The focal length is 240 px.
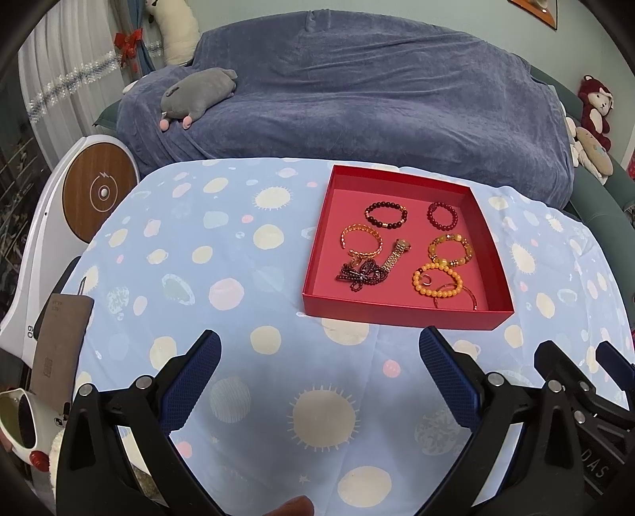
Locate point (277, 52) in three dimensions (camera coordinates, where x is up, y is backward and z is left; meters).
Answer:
(1.095, -0.951, 0.218)

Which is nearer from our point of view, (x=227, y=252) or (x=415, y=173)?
(x=227, y=252)

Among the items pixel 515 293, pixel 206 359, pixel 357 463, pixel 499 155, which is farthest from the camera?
pixel 499 155

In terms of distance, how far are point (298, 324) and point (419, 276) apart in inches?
6.36

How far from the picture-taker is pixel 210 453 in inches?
6.62

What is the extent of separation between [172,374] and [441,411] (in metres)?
0.245

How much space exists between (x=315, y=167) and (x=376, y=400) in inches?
16.40

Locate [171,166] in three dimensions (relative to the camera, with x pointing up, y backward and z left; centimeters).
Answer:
(23.7, -51.6, 37.7)

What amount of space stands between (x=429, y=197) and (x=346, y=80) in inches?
36.26

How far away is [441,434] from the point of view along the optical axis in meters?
0.175

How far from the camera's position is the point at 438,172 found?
2.643 feet

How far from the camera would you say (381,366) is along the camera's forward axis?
0.229 metres

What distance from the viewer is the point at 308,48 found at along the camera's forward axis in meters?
0.903

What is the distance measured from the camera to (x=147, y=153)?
0.859 meters

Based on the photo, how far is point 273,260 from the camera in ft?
1.048

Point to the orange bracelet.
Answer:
(437, 280)

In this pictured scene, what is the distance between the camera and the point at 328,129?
78.6 cm

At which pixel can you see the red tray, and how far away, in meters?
(401, 314), 0.234 meters

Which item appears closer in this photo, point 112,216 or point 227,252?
point 227,252
